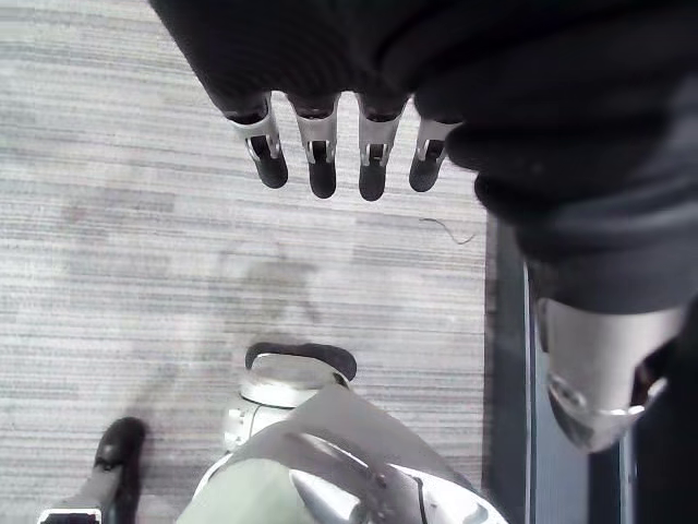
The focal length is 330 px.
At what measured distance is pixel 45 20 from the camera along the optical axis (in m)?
0.55

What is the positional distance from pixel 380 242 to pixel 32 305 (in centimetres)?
56.1

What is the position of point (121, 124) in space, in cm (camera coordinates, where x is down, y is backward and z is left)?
(-24.4, -55.2, 39.4)

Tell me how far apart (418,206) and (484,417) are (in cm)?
39.2

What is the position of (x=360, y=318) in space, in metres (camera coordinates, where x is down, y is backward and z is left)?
(0.081, -0.577, -0.003)

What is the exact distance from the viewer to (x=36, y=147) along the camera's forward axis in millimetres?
532

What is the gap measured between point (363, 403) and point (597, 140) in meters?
0.22

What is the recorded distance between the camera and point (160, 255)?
0.54 metres

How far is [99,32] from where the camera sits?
1.840ft

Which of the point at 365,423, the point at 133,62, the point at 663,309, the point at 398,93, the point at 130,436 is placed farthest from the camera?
the point at 133,62

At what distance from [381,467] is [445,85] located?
15.8cm

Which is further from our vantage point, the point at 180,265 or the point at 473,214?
the point at 473,214

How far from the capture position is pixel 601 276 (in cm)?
6.4

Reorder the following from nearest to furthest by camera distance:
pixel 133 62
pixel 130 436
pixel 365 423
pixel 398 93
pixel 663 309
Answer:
1. pixel 663 309
2. pixel 398 93
3. pixel 365 423
4. pixel 130 436
5. pixel 133 62

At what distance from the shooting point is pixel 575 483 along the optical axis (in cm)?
45.7

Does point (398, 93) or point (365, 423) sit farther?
point (365, 423)

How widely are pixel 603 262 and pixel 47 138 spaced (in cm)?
75.8

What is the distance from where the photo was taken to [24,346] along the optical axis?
505 millimetres

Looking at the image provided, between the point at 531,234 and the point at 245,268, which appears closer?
the point at 531,234

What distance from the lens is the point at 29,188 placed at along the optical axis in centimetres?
52.5

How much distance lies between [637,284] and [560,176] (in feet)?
0.09

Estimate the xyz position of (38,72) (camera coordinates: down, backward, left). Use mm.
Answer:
(-331, -543, 533)

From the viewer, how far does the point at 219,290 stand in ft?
1.81
